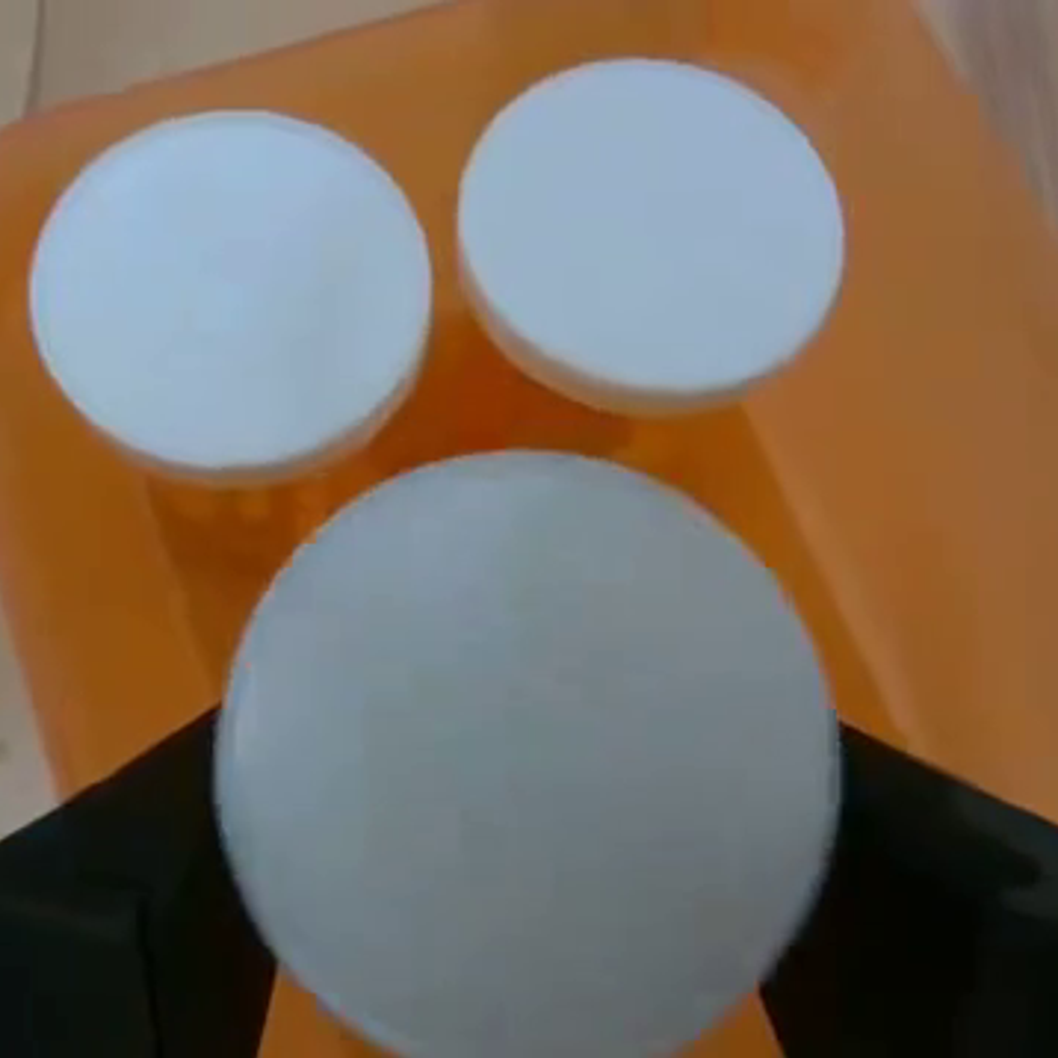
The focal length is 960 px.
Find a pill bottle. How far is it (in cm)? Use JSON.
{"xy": [521, 752], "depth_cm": 6.9}
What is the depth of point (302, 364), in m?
0.11
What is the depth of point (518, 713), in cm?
7.0
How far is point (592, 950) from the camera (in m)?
0.07
